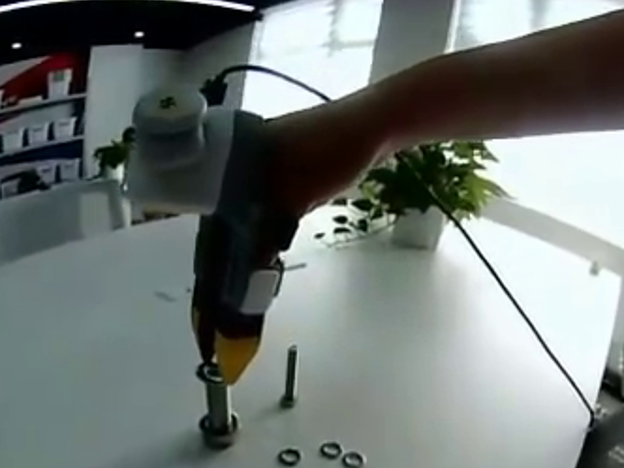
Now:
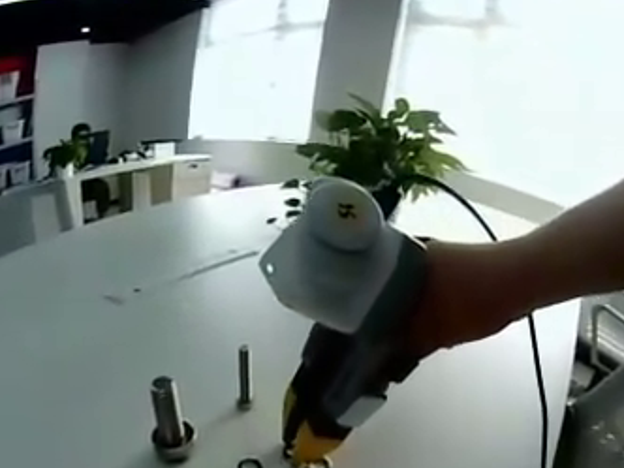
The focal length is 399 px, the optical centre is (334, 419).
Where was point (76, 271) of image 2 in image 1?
[126, 268]
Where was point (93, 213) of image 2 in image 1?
[139, 215]
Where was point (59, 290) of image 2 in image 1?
[109, 284]
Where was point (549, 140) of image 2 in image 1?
[589, 169]
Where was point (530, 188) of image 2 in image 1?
[567, 218]
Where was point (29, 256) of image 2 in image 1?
[78, 250]
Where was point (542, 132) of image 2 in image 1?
[582, 162]
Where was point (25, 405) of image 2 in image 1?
[74, 384]
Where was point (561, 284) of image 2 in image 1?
moved
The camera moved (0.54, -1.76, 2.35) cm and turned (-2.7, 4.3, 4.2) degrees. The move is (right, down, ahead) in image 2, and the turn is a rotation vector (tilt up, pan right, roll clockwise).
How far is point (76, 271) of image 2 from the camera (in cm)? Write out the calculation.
Same point in image 1: (126, 268)
Lens distortion: too large to triangulate
Depth by eye ≈ 58.3 cm
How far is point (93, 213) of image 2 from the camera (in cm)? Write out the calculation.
Same point in image 1: (139, 215)
Lens distortion: too large to triangulate
Depth by eye ≈ 246.8 cm
